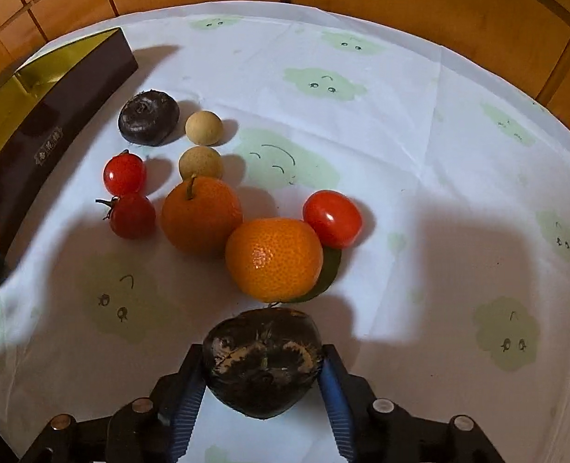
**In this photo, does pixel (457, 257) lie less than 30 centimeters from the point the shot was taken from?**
Yes

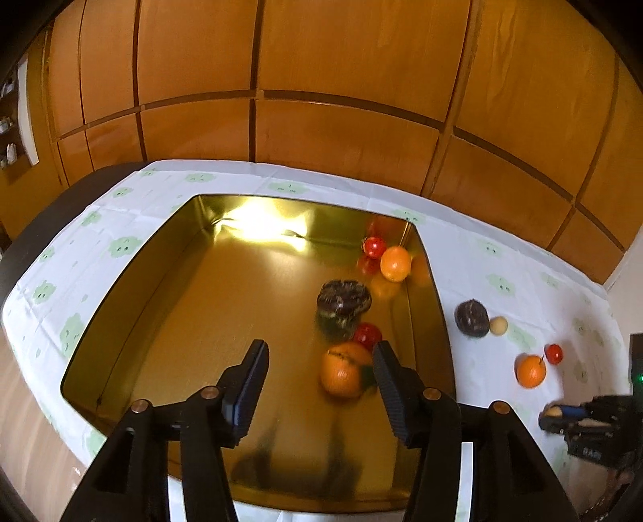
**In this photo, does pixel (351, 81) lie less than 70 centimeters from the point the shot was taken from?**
Yes

